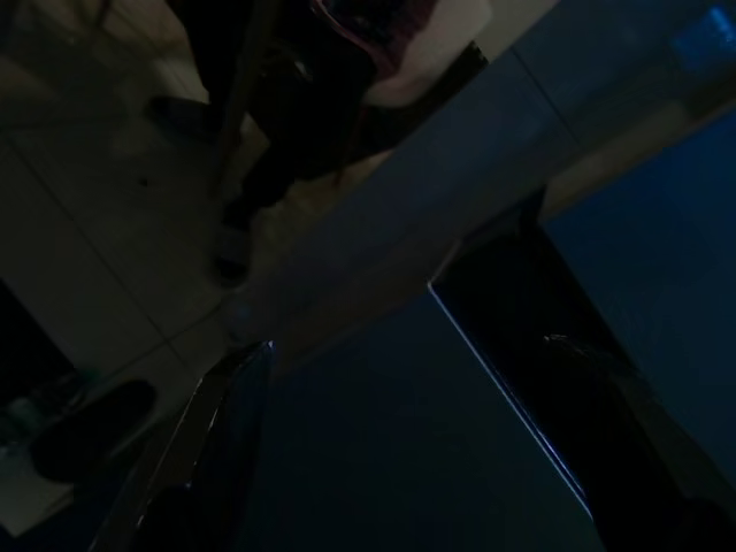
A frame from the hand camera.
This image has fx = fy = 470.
the surface at x=178, y=454 depth (inches): 3
nearer the camera, the surface at x=263, y=347 or the surface at x=682, y=444: surface at x=682, y=444
d(the surface at x=230, y=392, the surface at x=108, y=274) (inches): 36
depth of the surface at x=230, y=392 (inches): 3
sensor-to-surface at x=108, y=274 distance (inches): 34
the surface at x=174, y=452 z distance from camera (inches): 3
the surface at x=637, y=377 camera distance (inches): 3
